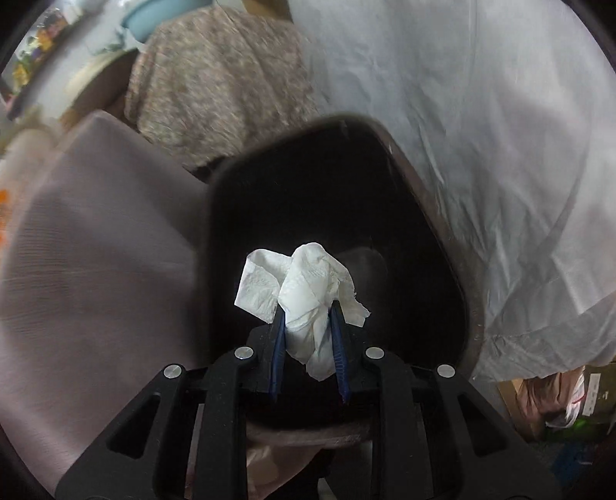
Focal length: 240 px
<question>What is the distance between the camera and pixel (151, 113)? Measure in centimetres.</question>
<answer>49.6 cm</answer>
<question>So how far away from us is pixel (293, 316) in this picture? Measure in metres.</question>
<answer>0.107 m</answer>
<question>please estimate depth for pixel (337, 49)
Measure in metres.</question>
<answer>0.288 m</answer>
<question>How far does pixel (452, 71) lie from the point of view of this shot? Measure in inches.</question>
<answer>5.4 in</answer>
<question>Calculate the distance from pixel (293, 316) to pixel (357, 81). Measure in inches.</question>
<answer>14.7 in</answer>
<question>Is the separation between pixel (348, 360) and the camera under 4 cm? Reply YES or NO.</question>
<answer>NO</answer>
